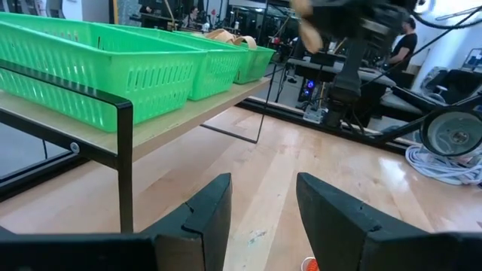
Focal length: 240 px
- the basket at (139, 67) alignment move from the gripper's centerline: Left: 7.5 centimeters, then up: 4.5 centimeters.
- forward gap from the jaw tips along the gripper's pointing direction to the basket at (139, 67): 6.1 centimeters.
